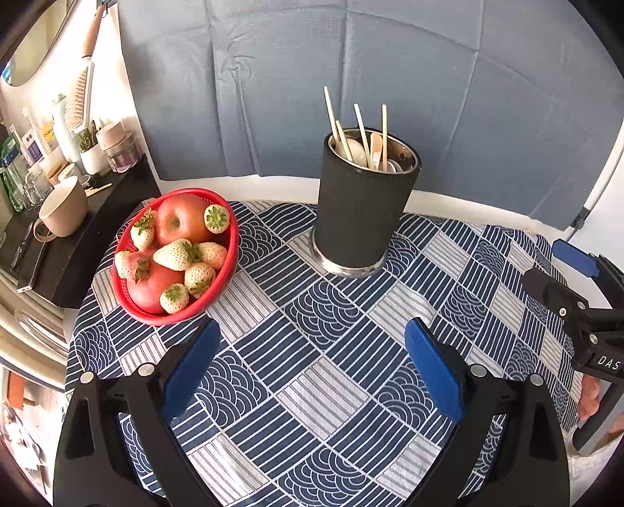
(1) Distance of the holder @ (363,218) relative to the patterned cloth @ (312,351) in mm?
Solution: Roughly 158 millimetres.
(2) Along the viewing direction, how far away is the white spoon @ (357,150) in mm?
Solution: Depth: 263 millimetres.
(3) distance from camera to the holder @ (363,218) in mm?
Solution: Around 247 millimetres.
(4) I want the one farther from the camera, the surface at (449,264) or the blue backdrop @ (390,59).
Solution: The surface at (449,264) is the more distant one.
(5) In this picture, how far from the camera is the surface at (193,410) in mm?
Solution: Estimated at 201 millimetres.
